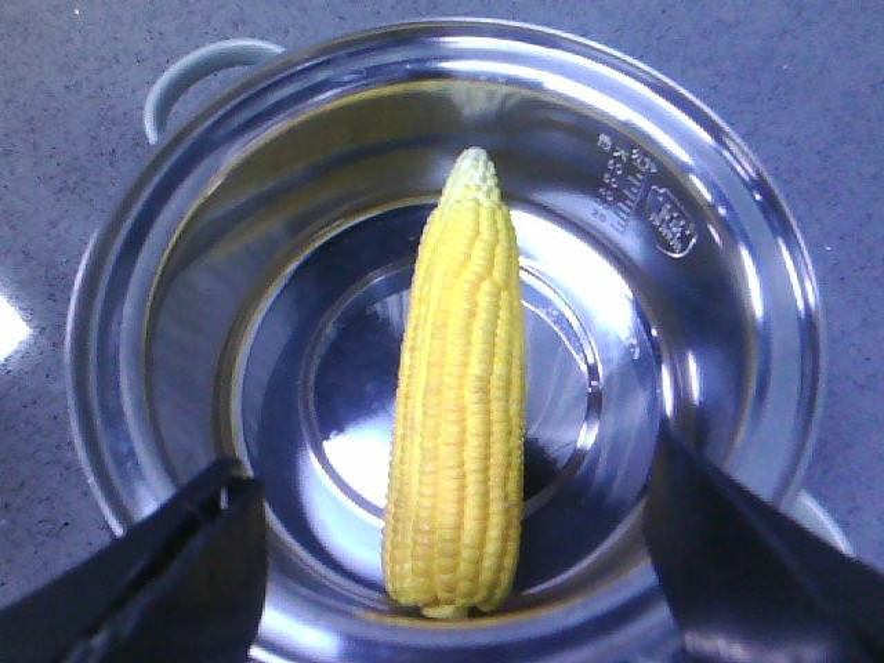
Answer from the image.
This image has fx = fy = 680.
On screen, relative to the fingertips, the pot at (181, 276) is higher.
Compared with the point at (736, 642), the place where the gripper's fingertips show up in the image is higher.
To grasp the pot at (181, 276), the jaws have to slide left.
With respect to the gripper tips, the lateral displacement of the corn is 0.5 cm right.
